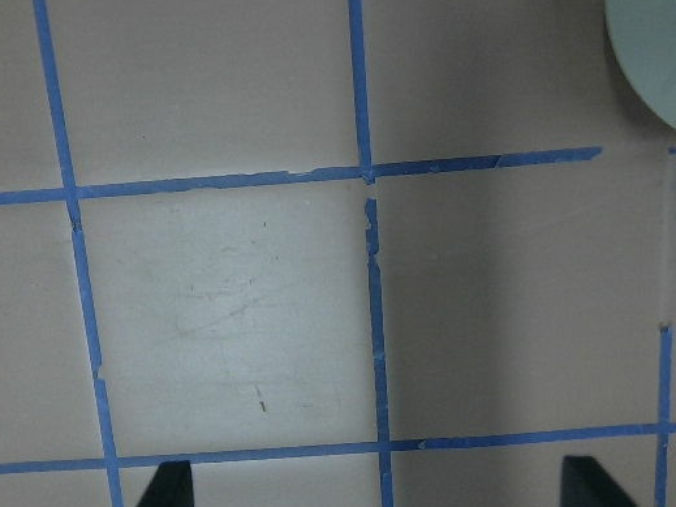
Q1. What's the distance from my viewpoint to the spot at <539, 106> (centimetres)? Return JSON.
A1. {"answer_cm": 47}

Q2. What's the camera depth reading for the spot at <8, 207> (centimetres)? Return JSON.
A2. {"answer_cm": 49}

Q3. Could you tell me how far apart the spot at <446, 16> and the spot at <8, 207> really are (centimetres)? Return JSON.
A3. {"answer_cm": 38}

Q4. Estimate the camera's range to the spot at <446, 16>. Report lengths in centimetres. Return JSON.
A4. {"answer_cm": 46}

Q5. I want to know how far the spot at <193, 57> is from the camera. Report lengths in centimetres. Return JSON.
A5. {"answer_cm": 46}

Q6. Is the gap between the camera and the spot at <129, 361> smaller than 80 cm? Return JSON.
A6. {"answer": true}

